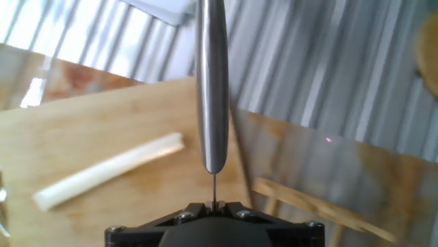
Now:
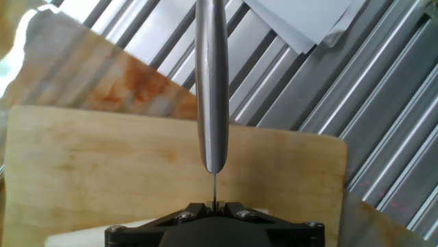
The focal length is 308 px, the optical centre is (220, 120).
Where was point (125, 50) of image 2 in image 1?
[59, 57]
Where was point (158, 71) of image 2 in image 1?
[84, 65]
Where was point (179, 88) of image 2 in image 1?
[101, 71]
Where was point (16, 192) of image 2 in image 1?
[8, 171]
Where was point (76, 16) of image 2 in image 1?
[21, 46]
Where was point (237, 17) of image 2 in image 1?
[127, 14]
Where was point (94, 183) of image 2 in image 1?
[58, 149]
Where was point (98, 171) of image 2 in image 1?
[60, 140]
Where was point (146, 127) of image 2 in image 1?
[84, 102]
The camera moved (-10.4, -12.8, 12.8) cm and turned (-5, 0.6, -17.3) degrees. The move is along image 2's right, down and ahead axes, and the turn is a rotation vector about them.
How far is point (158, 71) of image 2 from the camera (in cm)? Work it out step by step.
In image 1: (84, 65)
Lens distortion: small
Without the rotation = (84, 65) rotated by (5, -0.6, 17.3) degrees = (104, -3)
Disparity in y = -3 − 71 = -74 px
Pixels from centre = -3 − 120 = -123 px
Depth = (focal length × move down − pixels from centre × move ahead) / disparity = (308 × (-12.8) − (-123) × 12.8) / (-74) = (-3942.4 − (-1574.4)) / (-74) = -2368 / (-74) = 32.0 cm
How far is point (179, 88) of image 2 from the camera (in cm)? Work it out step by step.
In image 1: (101, 71)
Lens distortion: small
Without the rotation = (101, 71) rotated by (5, -0.6, 17.3) degrees = (119, 8)
Disparity in y = 8 − 88 = -80 px
Pixels from centre = 8 − 120 = -112 px
Depth = (focal length × move down − pixels from centre × move ahead) / disparity = (308 × (-12.8) − (-112) × 12.8) / (-80) = (-3942.4 − (-1433.6)) / (-80) = -2508.8 / (-80) = 31.4 cm
